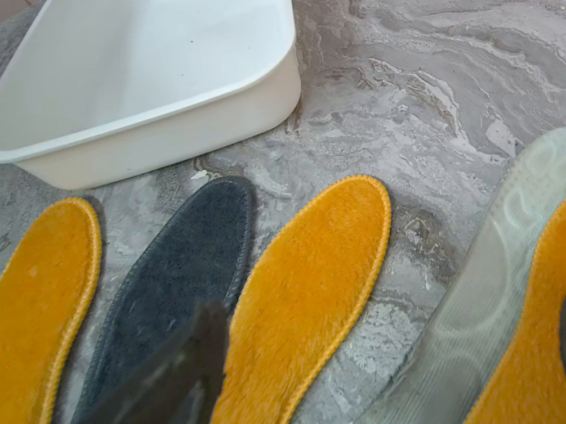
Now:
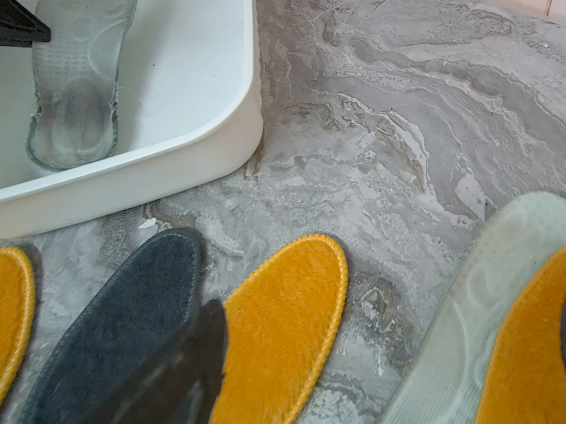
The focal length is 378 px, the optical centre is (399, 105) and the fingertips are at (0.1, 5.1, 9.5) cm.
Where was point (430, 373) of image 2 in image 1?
[474, 284]
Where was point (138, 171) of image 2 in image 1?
[191, 120]
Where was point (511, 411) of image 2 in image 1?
[554, 308]
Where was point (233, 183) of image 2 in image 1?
[276, 138]
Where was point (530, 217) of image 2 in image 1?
[560, 149]
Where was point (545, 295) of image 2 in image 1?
out of view
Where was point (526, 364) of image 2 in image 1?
[565, 267]
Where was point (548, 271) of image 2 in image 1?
out of view
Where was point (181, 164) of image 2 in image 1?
[229, 116]
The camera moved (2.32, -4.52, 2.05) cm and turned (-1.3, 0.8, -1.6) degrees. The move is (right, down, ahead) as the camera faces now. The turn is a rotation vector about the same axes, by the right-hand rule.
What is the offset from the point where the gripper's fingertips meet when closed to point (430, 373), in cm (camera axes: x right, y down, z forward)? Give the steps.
Match in image 1: (474, 284)
Lens distortion: small
Corrected for the turn = (474, 284) rotated by (1.3, -0.8, 1.6) degrees = (463, 275)
Disparity in y = 275 - 373 = -98 px
Pixels from centre = 275 - 105 = 170 px
Depth = (focal length × move down - pixels from centre × move ahead) / disparity = (378 × (-4.52) - 170 × 2.05) / (-98) = (-1708.56 - 348.5) / (-98) = -2057.06 / (-98) = 21.0 cm
Right of the camera ≈ 1.8 cm
Down from the camera ≈ 13.9 cm
From the fingertips = (right, down, depth) - fingertips = (1.8, 13.9, 21.0) - (0.1, 5.1, 9.5) = (1.7, 8.8, 11.5) cm
Between the fingers? no
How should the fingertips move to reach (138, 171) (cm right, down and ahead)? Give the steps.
Match in image 1: (191, 120)
Lens distortion: small
Corrected for the turn = (191, 120) rotated by (1.3, -0.8, 1.6) degrees = (184, 106)
Disparity in y = 106 - 171 = -65 px
Pixels from centre = 106 - 105 = 1 px
Depth = (focal length × move down - pixels from centre × move ahead) / disparity = (378 × (-4.52) - 1 × 2.05) / (-65) = (-1708.56 - 2.05) / (-65) = -1710.61 / (-65) = 26.3 cm
Right of the camera ≈ -18.1 cm
Down from the camera ≈ 4.3 cm
From the fingertips = (right, down, depth) - fingertips = (-18.1, 4.3, 26.3) - (0.1, 5.1, 9.5) = (-18.2, -0.8, 16.8) cm
Between the fingers? no
